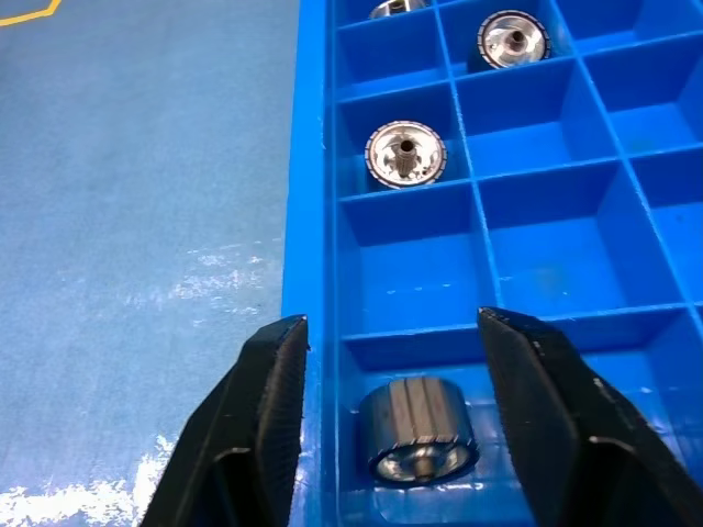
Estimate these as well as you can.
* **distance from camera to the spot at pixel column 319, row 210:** 15 cm
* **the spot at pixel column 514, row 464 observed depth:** 8 cm
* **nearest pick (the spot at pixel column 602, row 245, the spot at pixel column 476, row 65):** the spot at pixel column 602, row 245
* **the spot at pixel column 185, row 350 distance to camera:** 19 cm
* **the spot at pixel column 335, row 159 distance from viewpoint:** 17 cm
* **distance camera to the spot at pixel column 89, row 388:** 19 cm
